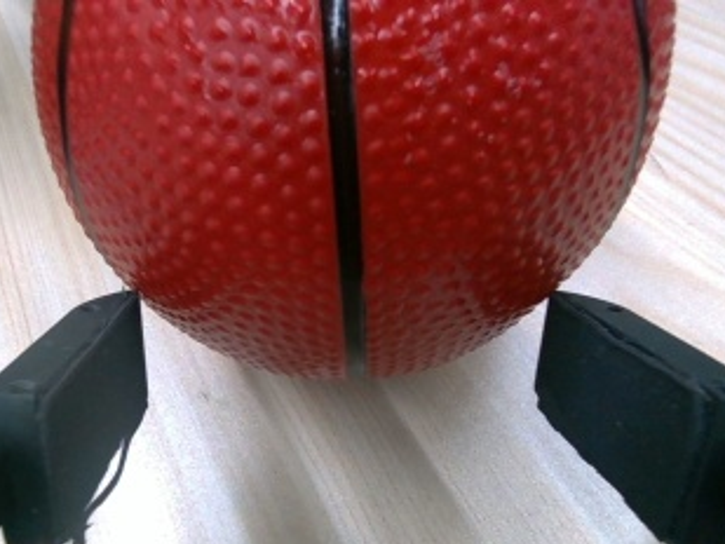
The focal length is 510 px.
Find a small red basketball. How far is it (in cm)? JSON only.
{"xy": [346, 165], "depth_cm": 5.9}
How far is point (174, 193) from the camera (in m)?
0.076
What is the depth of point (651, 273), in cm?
15.5
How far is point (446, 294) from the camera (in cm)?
7.1
